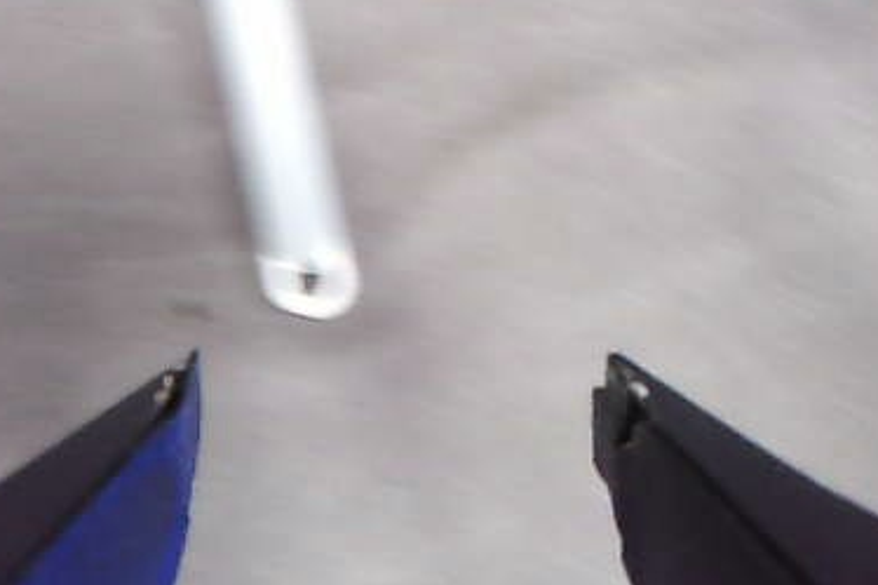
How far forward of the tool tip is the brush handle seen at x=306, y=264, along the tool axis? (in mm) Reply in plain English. The brush handle is 145 millimeters ahead.
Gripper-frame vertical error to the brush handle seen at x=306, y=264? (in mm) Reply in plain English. Shift 50 millimeters down.
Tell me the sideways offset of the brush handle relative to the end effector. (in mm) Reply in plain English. That's 25 millimeters left.
